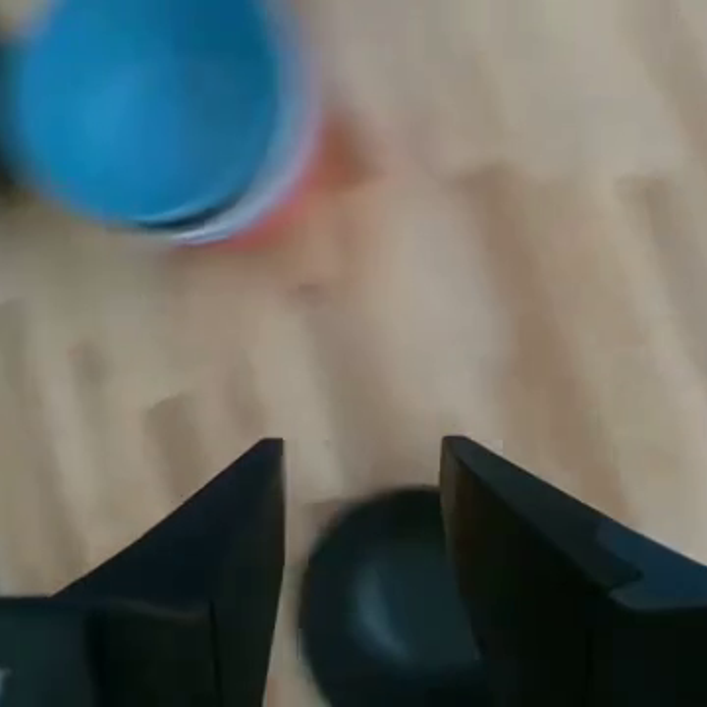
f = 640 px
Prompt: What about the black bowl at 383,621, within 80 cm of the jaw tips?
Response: Yes

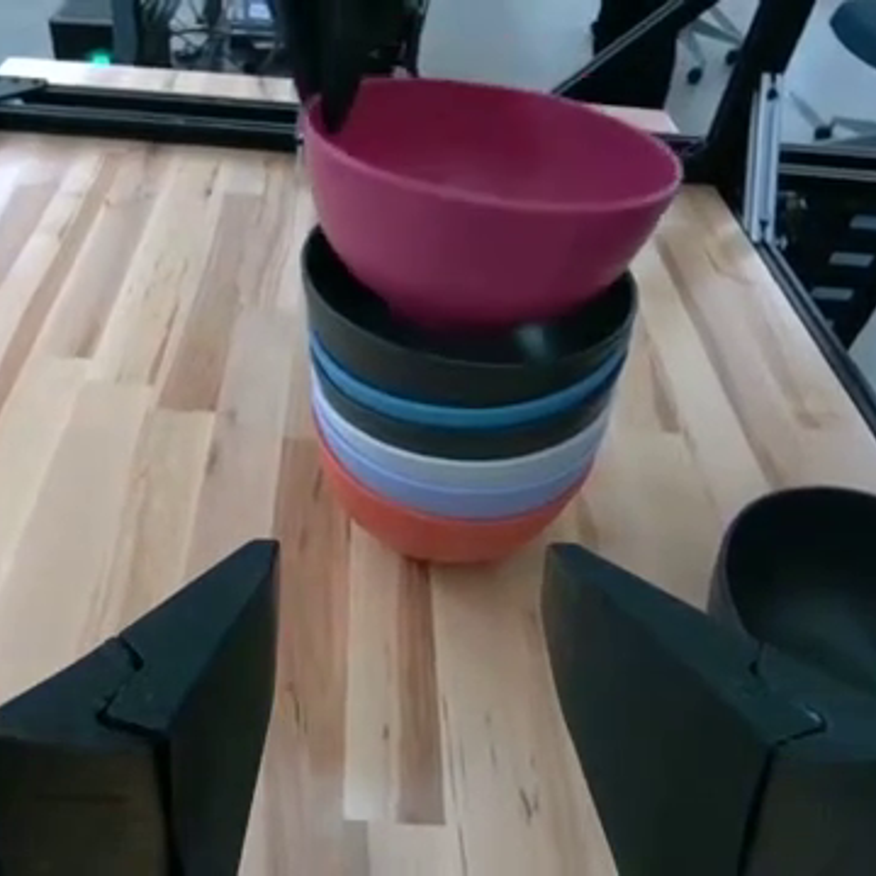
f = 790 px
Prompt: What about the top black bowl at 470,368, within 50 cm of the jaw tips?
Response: Yes

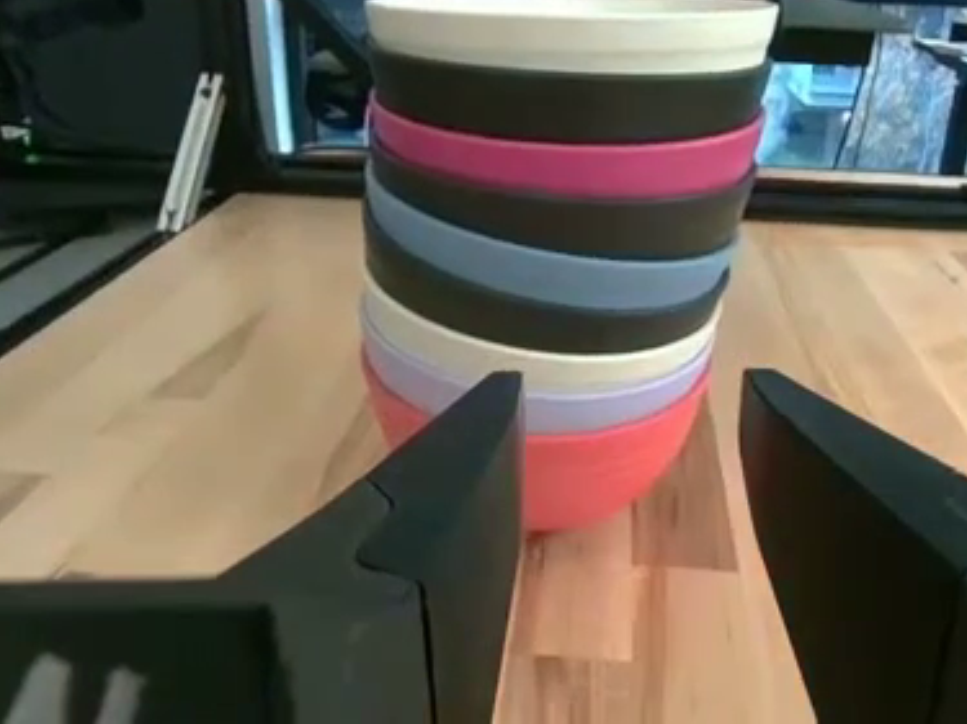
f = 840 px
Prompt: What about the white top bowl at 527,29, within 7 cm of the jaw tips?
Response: No

